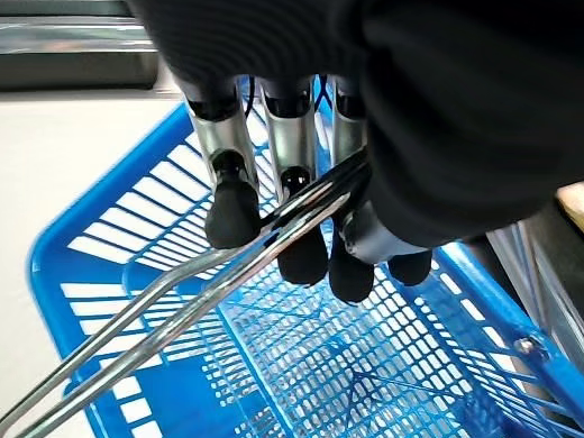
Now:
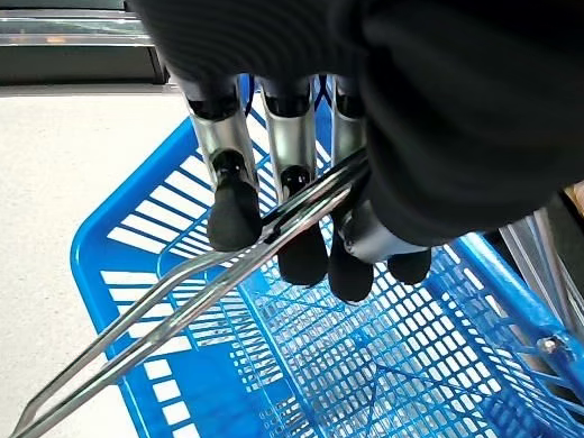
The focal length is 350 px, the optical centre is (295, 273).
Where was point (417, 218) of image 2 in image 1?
on the gripper
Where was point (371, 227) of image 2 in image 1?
on the gripper
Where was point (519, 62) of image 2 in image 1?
on the gripper
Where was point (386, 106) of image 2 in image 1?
on the gripper
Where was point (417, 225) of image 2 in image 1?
on the gripper
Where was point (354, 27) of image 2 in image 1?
on the gripper
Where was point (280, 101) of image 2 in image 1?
on the gripper
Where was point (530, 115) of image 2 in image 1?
on the gripper
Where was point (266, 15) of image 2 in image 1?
on the gripper
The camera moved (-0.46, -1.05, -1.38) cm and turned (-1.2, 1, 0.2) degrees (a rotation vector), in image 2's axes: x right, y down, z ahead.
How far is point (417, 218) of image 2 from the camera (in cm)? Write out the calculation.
In image 1: it moves with the camera, so can't triangulate
Depth ≈ 7.2 cm
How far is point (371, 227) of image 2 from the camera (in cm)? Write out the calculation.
In image 1: it moves with the camera, so can't triangulate
Depth ≈ 9.3 cm
